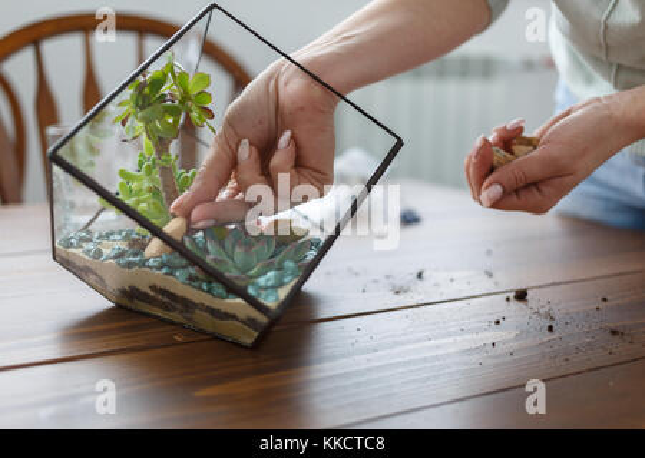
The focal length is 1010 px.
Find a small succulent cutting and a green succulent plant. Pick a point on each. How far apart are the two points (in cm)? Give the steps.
Small succulent cutting: pixel (247, 252), depth ≈ 77.1 cm
Green succulent plant: pixel (158, 135), depth ≈ 83.8 cm
Offset across the image ≈ 12.4 cm
Depth offset = 83.8 - 77.1 = 6.7 cm
Straight-line distance = sqrt(offset across the image^2 + depth offset^2) = sqrt(12.4^2 + 6.7^2) = 14.1 cm
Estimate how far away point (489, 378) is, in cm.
76.5
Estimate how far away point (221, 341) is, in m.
0.821
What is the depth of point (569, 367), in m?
0.787
